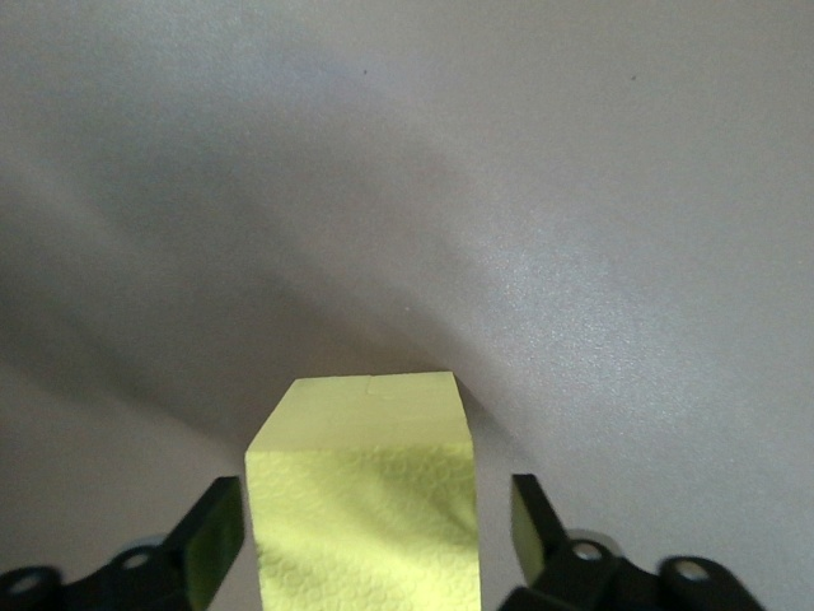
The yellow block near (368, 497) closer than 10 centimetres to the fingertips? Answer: Yes
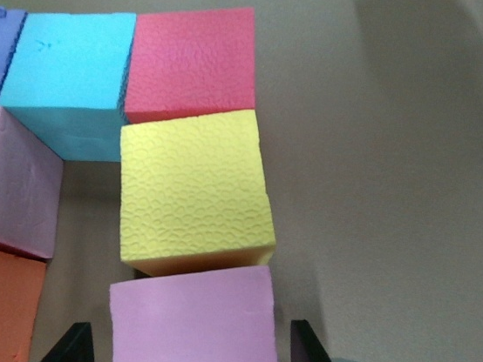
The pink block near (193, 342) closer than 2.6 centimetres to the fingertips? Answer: No
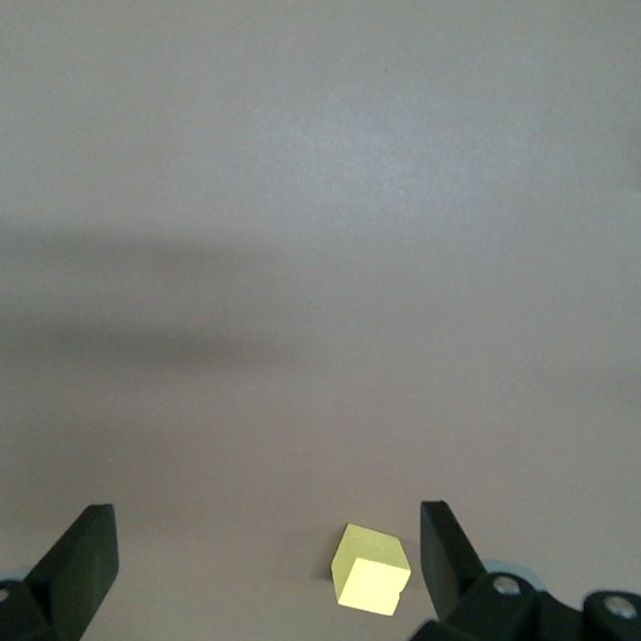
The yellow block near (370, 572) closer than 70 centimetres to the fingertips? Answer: Yes
